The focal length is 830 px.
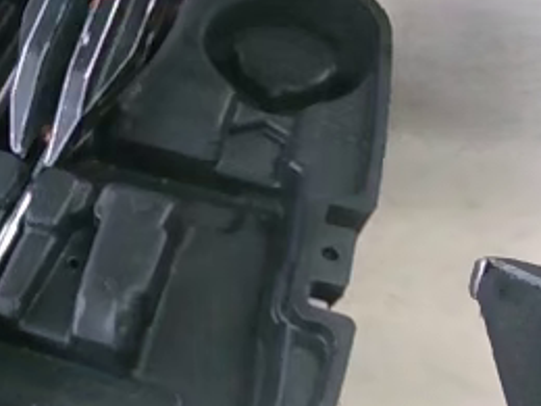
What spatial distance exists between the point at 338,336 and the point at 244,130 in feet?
0.263

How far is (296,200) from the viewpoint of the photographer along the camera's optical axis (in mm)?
235

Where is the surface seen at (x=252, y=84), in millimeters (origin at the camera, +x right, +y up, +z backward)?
(-6, 37, -265)

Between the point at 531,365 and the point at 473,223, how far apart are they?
175 millimetres

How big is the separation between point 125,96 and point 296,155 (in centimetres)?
5.5

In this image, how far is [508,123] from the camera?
297 mm

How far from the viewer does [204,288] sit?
230 millimetres

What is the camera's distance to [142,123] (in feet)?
0.815

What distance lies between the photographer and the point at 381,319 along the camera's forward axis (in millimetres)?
239

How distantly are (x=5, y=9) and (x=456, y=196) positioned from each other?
0.521 ft

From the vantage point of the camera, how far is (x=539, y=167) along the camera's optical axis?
0.939 ft

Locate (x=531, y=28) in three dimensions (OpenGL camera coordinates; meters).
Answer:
(0.095, 0.065, -0.332)

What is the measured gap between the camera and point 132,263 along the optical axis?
0.702ft

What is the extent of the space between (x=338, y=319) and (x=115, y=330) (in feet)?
0.181

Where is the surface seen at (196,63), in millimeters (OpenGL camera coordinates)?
(-24, 44, -263)

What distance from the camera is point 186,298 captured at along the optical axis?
0.226 meters

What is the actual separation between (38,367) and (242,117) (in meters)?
0.099

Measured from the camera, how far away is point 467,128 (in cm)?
29.3
